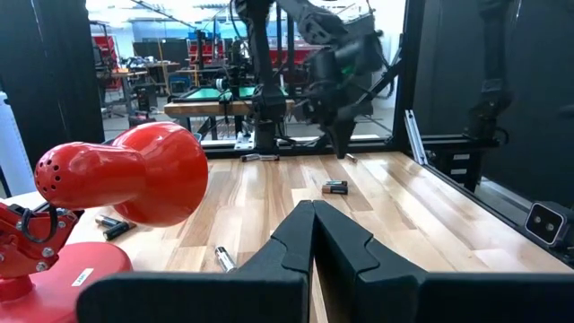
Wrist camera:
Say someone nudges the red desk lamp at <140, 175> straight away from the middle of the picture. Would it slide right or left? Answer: left
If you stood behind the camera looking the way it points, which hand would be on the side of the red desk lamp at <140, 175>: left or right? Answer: left
